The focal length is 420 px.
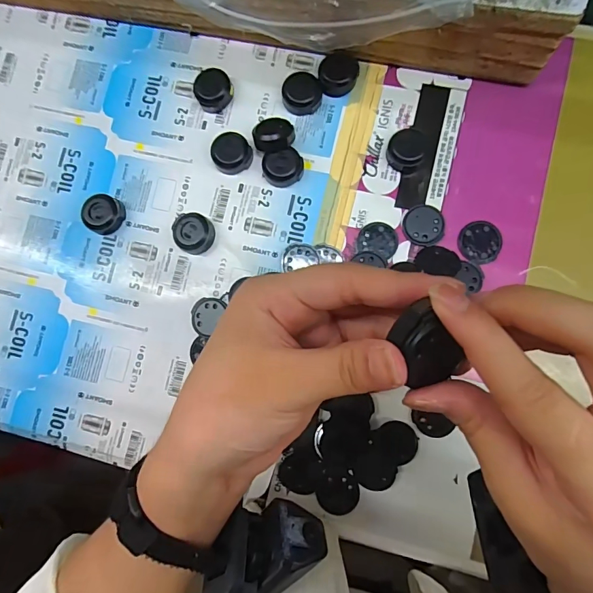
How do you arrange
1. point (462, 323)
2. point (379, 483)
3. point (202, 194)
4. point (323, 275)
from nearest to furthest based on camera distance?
point (462, 323)
point (323, 275)
point (379, 483)
point (202, 194)

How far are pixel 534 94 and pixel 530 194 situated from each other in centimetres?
7.6

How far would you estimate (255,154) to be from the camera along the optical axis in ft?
1.044

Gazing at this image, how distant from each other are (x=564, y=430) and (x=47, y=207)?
1.209 ft

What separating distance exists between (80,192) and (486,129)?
318 mm

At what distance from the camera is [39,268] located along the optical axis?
1.082 ft

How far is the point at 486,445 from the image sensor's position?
137 millimetres

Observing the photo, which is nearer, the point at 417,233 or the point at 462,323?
the point at 462,323

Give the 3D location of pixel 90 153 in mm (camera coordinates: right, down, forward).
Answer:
(-167, -116, 337)

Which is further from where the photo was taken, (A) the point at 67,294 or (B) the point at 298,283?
(A) the point at 67,294

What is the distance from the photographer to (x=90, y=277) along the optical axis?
1.063ft

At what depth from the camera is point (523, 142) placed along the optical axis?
0.306 meters

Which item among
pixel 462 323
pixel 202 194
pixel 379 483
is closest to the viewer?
pixel 462 323

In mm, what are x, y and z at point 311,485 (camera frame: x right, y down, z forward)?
(11, 133, 292)

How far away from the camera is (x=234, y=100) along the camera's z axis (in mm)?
328

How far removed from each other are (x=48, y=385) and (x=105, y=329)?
61mm

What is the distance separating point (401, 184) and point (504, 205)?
0.075 meters

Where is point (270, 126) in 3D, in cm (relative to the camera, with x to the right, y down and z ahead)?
(-1.9, -12.5, 30.7)

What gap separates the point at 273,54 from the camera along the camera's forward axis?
0.330 metres

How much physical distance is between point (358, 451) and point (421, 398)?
17.2 cm

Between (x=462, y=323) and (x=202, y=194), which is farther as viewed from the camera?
(x=202, y=194)

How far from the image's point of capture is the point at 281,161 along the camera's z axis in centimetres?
30.8

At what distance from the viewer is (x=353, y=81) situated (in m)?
0.317
